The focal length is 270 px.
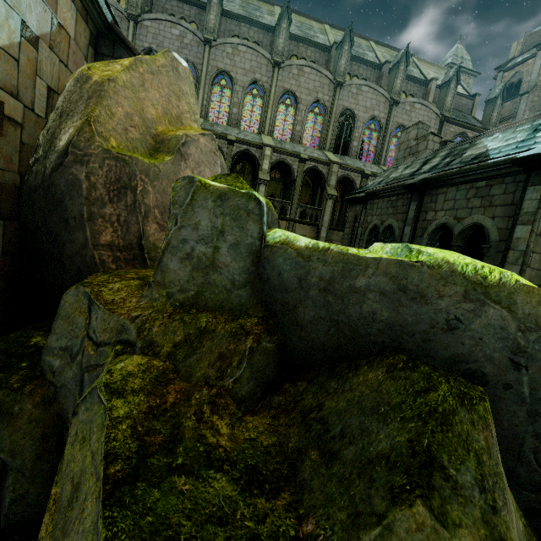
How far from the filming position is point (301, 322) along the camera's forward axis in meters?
2.12

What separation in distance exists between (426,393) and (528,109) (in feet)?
138

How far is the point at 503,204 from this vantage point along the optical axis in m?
6.89

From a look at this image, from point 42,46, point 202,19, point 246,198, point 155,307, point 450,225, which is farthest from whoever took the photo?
point 202,19

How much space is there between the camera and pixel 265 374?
2076 millimetres

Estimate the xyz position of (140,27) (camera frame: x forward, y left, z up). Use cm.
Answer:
(2183, 1047, 1961)

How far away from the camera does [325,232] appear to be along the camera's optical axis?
23.7 meters

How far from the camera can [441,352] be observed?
1621 mm

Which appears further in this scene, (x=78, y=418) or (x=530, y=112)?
(x=530, y=112)

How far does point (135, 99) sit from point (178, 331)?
4282 millimetres

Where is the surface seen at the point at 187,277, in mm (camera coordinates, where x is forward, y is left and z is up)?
(2314, 712, -61)

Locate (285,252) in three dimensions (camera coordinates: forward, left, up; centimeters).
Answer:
(226, -12, 15)

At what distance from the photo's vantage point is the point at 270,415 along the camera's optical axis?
190 centimetres

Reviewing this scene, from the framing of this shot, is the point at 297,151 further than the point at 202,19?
No

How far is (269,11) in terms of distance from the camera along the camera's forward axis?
29.2m

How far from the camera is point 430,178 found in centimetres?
909

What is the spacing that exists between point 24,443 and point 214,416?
6.45 ft

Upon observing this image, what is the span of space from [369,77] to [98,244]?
35535 millimetres

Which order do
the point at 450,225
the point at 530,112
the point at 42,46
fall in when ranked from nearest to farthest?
the point at 42,46 < the point at 450,225 < the point at 530,112

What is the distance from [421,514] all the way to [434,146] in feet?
47.3

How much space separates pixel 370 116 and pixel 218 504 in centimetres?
3176

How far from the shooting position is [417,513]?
3.61 feet

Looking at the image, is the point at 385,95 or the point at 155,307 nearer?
the point at 155,307
